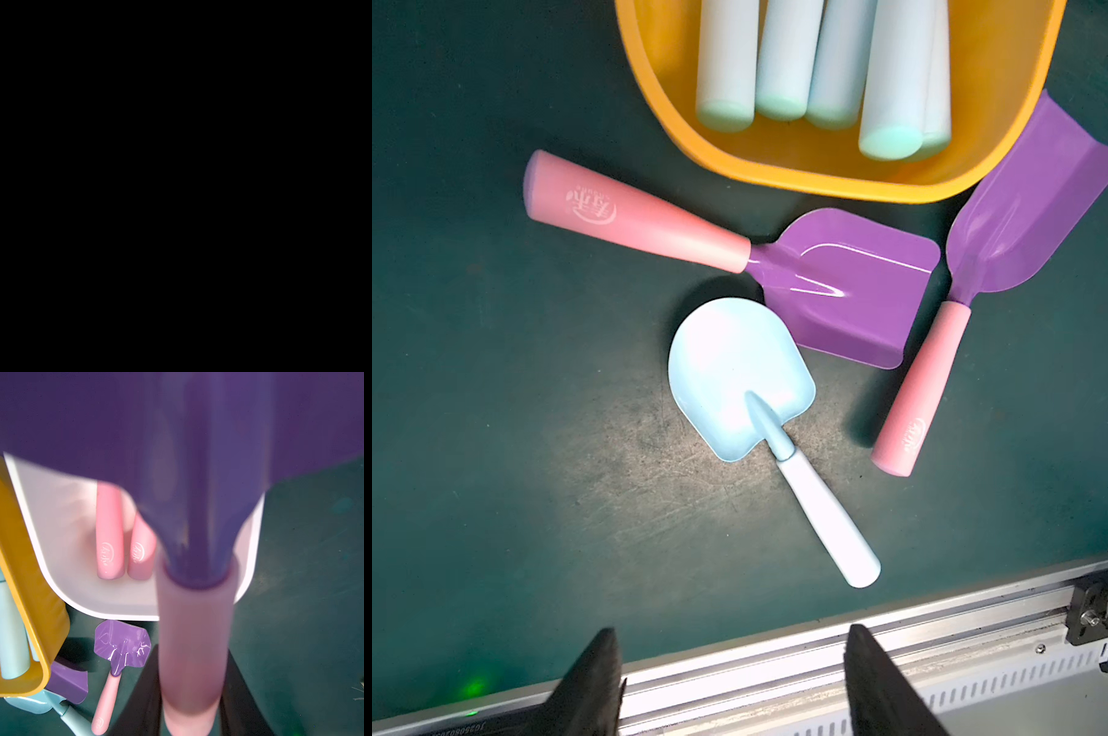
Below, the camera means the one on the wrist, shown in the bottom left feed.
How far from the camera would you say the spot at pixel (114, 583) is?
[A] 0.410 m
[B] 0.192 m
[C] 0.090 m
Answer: [B] 0.192 m
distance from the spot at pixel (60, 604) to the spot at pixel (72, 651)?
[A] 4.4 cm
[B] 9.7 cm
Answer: [B] 9.7 cm
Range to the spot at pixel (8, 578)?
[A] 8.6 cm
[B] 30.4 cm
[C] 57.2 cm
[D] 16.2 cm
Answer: [D] 16.2 cm
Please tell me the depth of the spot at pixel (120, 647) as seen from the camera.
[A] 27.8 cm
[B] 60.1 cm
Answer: [A] 27.8 cm
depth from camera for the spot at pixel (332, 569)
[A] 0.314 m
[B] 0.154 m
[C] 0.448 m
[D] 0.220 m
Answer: [D] 0.220 m
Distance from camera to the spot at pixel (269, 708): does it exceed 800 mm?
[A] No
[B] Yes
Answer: [A] No
